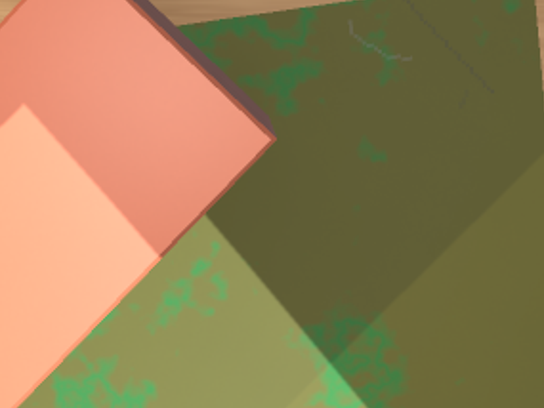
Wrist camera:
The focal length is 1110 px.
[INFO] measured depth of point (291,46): 8.0 inches
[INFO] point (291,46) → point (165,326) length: 2.3 inches
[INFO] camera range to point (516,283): 8.3 inches
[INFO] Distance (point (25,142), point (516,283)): 3.9 inches
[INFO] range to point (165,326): 8.3 inches
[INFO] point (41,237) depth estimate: 6.5 inches
